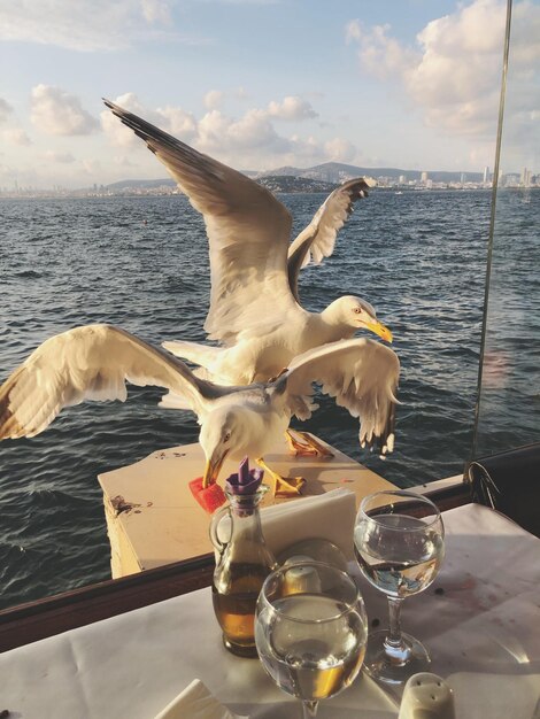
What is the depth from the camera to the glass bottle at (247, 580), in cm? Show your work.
Edges: (241, 494), (245, 657)
Real span parallel to the image plane ≈ 20.4 cm
Apparent span = sqrt((245 - 241)^2 + (657 - 494)^2) = 163 px
Focal length ≈ 610 px
Distance = focal length * real span / apparent span = 610 * 20.4 / 163 = 76.3 cm
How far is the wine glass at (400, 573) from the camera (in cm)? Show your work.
Edges: (399, 490), (399, 685)
Real span parallel to the image plane ≈ 24.9 cm
Apparent span = 685 - 490 = 195 px
Distance = focal length * real span / apparent span = 610 * 24.9 / 195 = 77.9 cm
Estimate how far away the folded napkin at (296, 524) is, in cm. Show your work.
Edges: (220, 520), (354, 526)
Real span parallel to the image plane ≈ 19.9 cm
Apparent span = sqrt((354 - 220)^2 + (526 - 520)^2) = 134 px
Distance = focal length * real span / apparent span = 610 * 19.9 / 134 = 90.6 cm
